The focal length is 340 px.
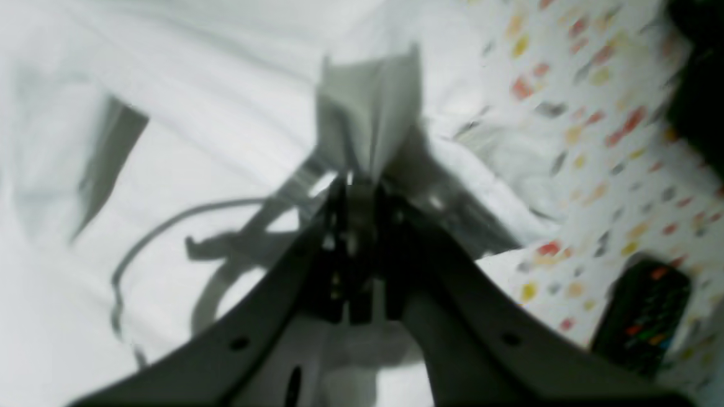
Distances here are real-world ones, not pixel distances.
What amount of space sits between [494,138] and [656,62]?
0.140 metres

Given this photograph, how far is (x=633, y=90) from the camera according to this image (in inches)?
8.90

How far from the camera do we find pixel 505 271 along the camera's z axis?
21.1 cm

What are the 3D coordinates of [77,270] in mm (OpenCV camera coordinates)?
(-137, 32, 166)

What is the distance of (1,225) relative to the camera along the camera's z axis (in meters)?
0.161

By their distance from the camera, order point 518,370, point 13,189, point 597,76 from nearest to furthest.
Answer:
point 518,370 → point 13,189 → point 597,76

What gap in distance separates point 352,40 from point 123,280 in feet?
0.544

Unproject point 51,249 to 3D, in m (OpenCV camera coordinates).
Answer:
(-0.146, 0.022, 0.162)

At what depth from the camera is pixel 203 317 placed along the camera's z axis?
17.4 cm

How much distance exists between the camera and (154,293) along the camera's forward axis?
171 mm

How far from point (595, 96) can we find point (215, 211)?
24.2 centimetres

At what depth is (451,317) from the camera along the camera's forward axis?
0.064 m

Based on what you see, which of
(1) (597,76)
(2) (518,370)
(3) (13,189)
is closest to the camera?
(2) (518,370)

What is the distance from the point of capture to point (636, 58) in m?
0.225

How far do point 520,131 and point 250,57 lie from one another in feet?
0.516

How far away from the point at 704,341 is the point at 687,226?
0.337 ft

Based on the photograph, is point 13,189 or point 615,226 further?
point 615,226

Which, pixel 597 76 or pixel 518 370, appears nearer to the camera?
pixel 518 370

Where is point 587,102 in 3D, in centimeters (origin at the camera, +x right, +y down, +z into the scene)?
(14.7, -6.6, 21.8)

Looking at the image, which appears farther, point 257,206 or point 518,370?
point 257,206

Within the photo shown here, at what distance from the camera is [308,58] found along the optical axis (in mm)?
168

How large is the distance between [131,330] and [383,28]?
0.667ft

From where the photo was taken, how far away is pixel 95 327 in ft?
0.558
